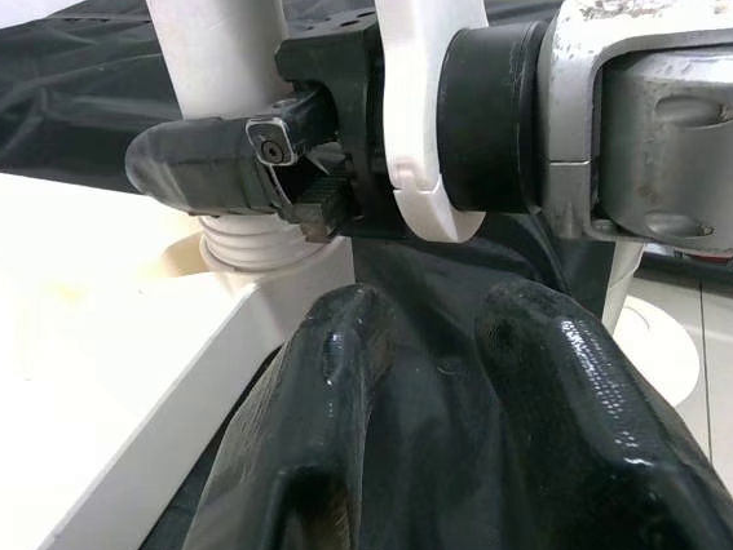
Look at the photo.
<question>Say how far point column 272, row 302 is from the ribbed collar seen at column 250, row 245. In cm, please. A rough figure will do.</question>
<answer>2 cm</answer>
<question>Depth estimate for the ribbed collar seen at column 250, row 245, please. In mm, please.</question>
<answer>156 mm</answer>
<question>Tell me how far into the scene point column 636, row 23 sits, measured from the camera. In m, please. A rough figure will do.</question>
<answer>0.08 m</answer>
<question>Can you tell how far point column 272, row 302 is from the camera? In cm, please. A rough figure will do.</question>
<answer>17 cm</answer>
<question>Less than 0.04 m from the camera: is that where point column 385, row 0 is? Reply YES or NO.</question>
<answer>NO</answer>
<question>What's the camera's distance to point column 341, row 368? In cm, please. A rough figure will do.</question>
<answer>7 cm</answer>
